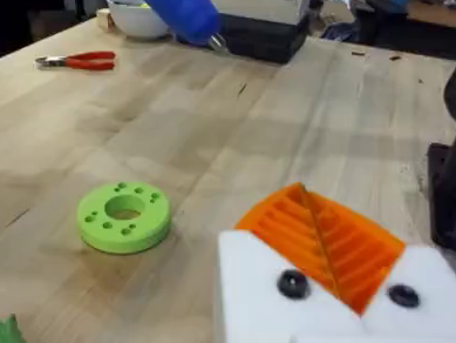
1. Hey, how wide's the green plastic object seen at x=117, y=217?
3.4 inches
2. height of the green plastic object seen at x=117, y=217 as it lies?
0.9 inches
